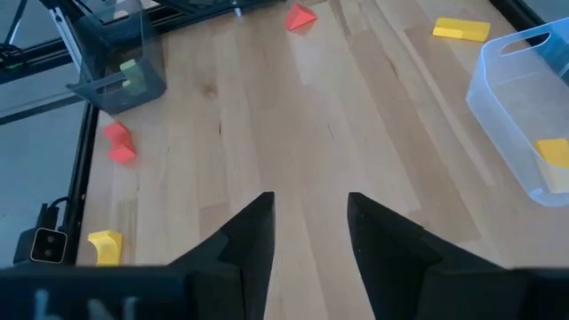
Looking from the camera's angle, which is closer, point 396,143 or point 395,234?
point 395,234

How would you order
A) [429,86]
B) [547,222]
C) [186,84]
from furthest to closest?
[186,84] > [429,86] > [547,222]

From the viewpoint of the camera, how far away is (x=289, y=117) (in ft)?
1.456

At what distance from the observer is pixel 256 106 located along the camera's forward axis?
1.529ft

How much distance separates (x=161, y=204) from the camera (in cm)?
41.7

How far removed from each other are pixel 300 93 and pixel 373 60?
130mm

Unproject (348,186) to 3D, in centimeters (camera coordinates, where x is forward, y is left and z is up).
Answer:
(37.7, -8.6, -3.4)

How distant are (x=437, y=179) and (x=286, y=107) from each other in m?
0.235

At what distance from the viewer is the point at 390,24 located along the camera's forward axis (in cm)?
49.2

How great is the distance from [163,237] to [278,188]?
17.1cm

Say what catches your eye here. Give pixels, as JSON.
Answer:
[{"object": "grey bin", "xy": [120, 61]}]

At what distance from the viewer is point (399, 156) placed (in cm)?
38.3

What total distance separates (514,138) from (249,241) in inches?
14.56

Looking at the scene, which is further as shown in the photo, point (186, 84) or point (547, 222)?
point (186, 84)

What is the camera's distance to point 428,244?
0.066 metres

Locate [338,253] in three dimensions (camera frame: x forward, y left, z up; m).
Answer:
(0.342, -0.065, -0.110)

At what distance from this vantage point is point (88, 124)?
516 mm

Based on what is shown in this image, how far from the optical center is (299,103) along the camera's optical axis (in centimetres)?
45.2
